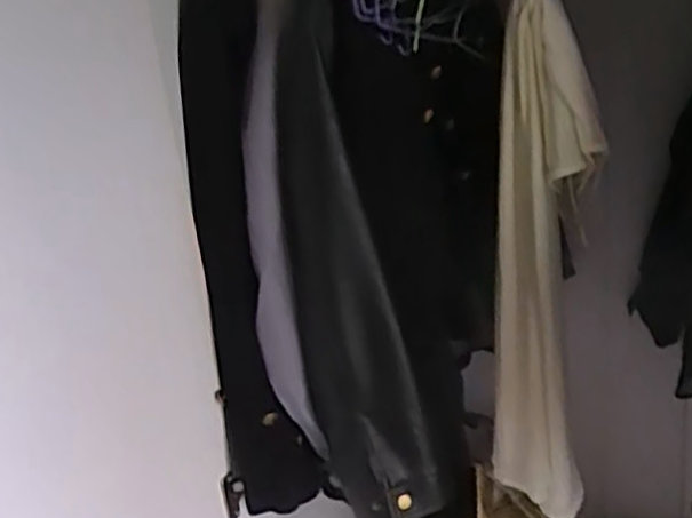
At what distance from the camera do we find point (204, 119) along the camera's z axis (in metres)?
0.703

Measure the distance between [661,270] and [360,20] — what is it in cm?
60.5

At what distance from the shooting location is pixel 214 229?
2.616ft

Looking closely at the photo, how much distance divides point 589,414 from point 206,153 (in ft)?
2.959

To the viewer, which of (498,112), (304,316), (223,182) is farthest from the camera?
(498,112)

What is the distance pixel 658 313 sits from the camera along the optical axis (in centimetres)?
121.4

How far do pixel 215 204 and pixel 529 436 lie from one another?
52.6cm

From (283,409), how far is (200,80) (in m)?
0.373

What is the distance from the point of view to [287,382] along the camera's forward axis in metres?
0.869

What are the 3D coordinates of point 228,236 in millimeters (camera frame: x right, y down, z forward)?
(-114, -22, 807)

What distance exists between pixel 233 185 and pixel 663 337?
0.748m

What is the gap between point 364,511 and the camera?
2.921 feet

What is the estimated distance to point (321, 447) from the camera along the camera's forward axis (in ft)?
3.029

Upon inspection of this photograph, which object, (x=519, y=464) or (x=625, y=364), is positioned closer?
(x=519, y=464)

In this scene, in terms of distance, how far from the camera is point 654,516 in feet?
4.604

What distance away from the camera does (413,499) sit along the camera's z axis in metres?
0.869

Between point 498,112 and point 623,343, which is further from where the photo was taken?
point 623,343

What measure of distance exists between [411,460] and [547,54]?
443mm

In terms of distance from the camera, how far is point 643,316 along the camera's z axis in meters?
1.246

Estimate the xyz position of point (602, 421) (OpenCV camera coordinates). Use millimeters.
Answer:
(422, 267, 1376)

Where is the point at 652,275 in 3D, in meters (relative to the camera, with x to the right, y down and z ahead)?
(0.432, 0.022, 1.167)

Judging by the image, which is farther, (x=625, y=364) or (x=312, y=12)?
(x=625, y=364)

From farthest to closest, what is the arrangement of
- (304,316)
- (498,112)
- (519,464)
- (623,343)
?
(623,343) → (519,464) → (498,112) → (304,316)
